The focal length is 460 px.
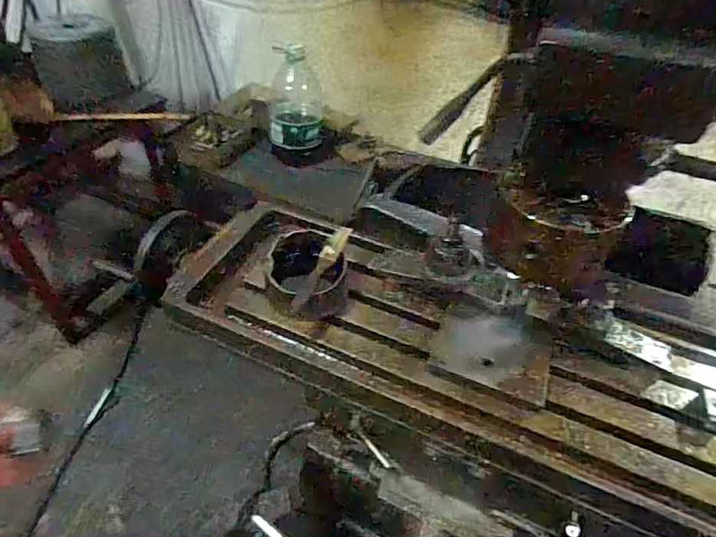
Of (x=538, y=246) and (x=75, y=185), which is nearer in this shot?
(x=538, y=246)

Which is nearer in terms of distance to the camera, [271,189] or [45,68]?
[45,68]

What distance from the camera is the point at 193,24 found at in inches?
75.16

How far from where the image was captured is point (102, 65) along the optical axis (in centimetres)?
144.1

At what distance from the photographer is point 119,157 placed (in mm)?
1558

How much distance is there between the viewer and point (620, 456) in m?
0.504

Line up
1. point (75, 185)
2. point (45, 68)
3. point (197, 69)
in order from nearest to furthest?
point (45, 68) → point (75, 185) → point (197, 69)

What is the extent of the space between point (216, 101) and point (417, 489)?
1.921 metres

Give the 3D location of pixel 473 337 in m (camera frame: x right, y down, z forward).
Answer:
(0.142, 0.085, 0.576)

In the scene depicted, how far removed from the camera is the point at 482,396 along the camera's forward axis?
21.11 inches

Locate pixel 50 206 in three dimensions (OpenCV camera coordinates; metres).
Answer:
(-0.955, -0.192, 1.424)

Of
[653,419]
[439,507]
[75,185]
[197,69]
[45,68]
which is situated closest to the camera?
[653,419]

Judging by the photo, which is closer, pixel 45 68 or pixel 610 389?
pixel 610 389

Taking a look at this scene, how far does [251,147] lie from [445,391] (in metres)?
1.356

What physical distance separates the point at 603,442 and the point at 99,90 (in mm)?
1620

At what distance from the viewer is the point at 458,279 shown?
0.574 m

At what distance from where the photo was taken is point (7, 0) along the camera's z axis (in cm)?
152.3

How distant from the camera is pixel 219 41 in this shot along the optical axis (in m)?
1.940

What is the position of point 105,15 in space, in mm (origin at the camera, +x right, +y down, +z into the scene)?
(-997, -1001, 1809)

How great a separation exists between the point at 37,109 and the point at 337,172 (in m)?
0.927

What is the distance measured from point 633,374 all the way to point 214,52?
78.90 inches

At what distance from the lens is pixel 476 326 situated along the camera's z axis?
22.67 inches

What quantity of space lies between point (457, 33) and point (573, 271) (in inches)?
48.87
